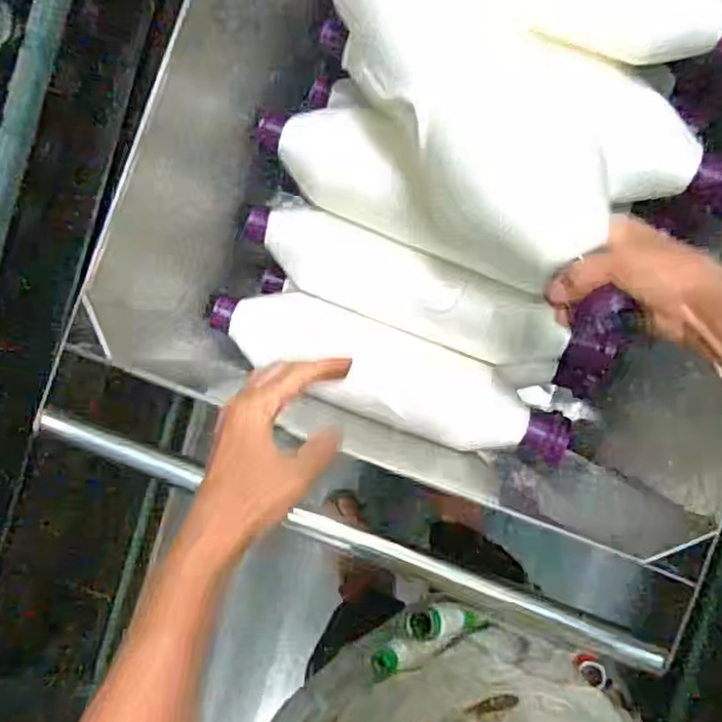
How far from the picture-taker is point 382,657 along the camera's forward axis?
1.709 ft

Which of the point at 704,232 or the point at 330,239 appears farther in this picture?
the point at 330,239

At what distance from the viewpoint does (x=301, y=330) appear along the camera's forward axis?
813 mm

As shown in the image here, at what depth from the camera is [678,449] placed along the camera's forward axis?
2.516 ft

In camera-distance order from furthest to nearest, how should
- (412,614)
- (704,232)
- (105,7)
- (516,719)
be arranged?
(704,232) → (105,7) → (412,614) → (516,719)

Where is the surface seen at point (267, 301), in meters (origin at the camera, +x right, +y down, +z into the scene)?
(-0.110, -0.070, 0.809)

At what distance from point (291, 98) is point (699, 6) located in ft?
1.37

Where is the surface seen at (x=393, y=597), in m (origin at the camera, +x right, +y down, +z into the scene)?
(0.025, 0.184, 0.538)

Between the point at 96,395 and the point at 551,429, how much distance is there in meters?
0.52

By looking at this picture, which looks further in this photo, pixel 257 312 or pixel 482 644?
pixel 257 312

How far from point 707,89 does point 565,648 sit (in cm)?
58.9

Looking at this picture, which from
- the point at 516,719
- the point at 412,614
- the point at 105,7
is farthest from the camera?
the point at 105,7

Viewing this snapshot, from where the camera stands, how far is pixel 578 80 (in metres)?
0.72

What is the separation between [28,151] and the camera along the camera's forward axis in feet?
1.97

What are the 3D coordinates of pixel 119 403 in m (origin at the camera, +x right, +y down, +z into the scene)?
(-0.239, 0.042, 0.682)

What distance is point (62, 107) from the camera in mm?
611

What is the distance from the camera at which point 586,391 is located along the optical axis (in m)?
0.88

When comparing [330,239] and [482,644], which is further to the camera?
[330,239]

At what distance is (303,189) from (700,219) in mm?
409

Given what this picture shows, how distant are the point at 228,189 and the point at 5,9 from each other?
0.28 m

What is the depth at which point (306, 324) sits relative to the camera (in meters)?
0.81

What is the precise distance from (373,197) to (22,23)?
34.2 centimetres

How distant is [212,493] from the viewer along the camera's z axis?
39.8 cm
